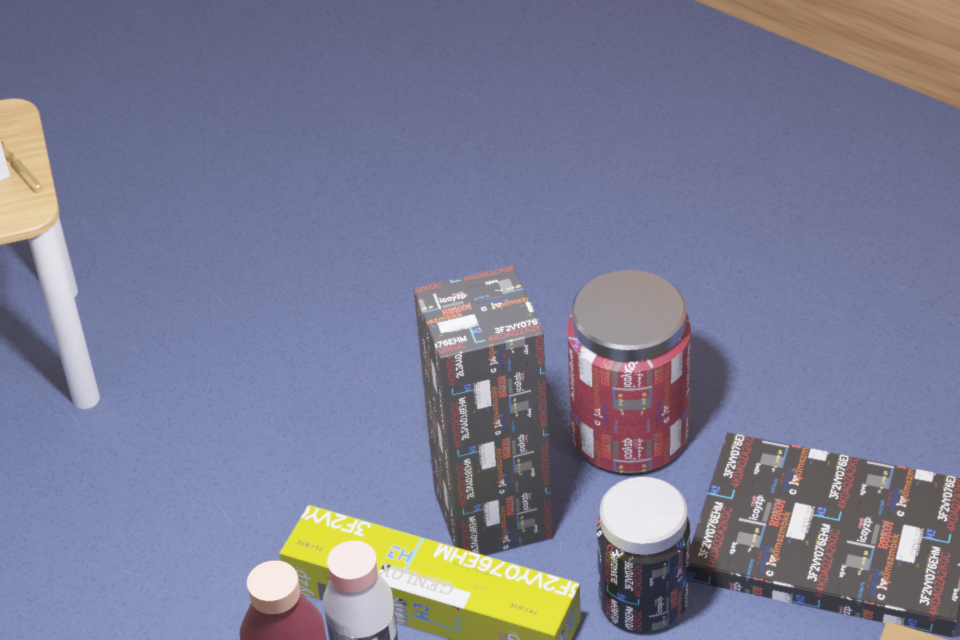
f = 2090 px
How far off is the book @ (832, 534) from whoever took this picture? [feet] 4.7
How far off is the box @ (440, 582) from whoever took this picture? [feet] 4.5
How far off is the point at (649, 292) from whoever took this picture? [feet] 4.7
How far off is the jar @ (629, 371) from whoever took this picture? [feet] 4.6
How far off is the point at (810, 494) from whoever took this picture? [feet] 4.8
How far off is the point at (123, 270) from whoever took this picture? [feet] 5.5
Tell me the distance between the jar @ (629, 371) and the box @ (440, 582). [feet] 0.6
